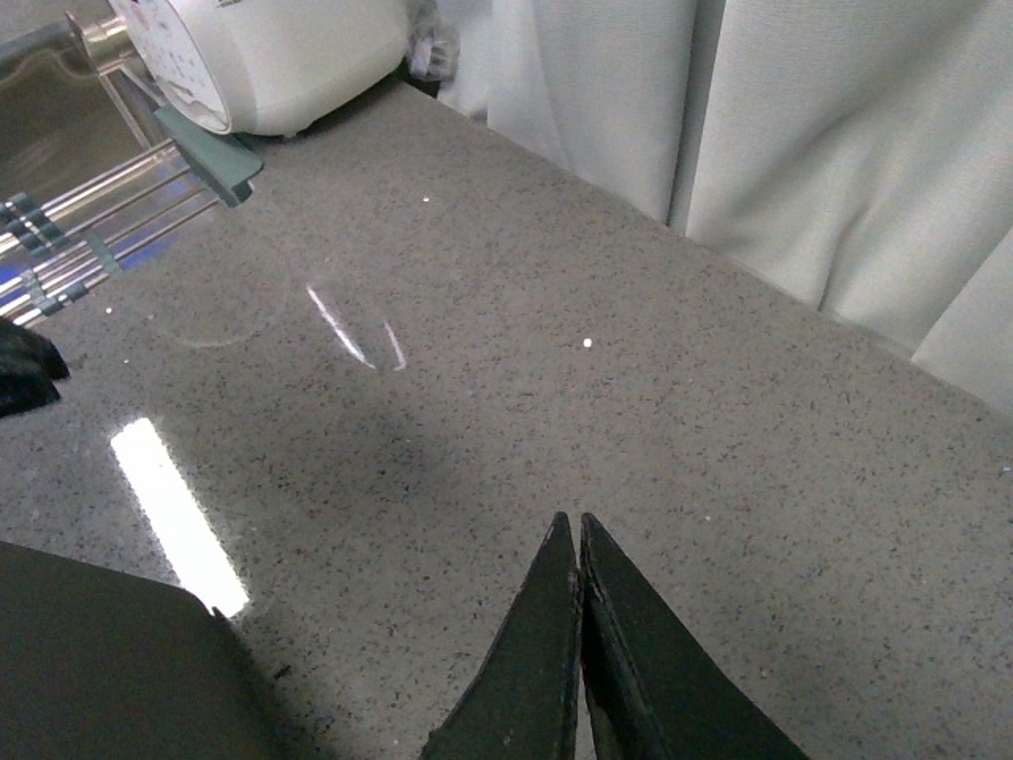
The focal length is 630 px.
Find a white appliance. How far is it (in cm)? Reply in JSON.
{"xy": [271, 54], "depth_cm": 49.5}
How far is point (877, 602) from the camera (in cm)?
27.4
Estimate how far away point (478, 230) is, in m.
0.47
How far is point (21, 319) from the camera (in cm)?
48.8
